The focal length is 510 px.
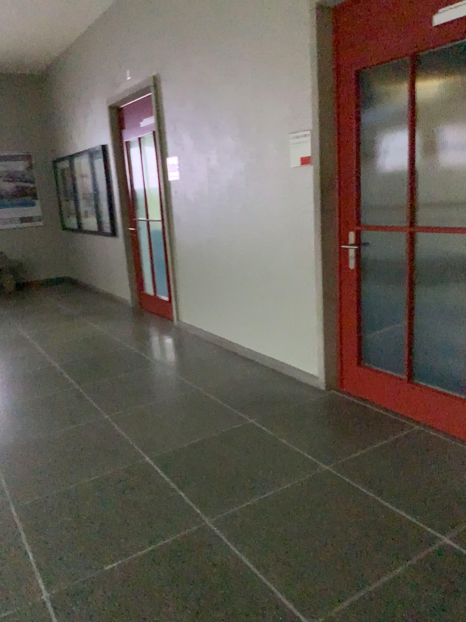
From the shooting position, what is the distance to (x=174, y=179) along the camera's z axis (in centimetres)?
498

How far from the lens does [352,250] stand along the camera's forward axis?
3170 mm

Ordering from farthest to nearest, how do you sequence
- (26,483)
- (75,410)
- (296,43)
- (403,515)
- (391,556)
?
1. (75,410)
2. (296,43)
3. (26,483)
4. (403,515)
5. (391,556)

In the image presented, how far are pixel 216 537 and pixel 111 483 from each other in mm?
693

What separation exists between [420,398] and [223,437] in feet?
3.78

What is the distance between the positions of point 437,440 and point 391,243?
187cm

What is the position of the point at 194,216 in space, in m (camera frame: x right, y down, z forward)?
(-0.35, -0.81, 4.74)

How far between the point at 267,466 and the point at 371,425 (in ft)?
2.38

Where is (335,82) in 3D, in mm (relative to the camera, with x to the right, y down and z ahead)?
(611, -1313, 3045)

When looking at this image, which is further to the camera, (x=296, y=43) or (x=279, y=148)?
(x=279, y=148)

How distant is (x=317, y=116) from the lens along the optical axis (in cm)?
312

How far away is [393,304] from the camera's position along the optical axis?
4.17 meters

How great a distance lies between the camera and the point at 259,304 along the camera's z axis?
4078 millimetres

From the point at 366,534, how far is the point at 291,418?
1.11m

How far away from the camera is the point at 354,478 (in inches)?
96.2

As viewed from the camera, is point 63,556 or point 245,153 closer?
point 63,556

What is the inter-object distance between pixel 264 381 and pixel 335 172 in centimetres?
156

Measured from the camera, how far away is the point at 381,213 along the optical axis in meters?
4.18

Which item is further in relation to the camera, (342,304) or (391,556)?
(342,304)

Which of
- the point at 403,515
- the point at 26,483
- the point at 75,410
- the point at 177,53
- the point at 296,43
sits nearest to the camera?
the point at 403,515

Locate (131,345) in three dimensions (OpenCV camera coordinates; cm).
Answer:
(-95, 38, 483)

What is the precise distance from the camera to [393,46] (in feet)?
8.82

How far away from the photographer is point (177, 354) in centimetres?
448
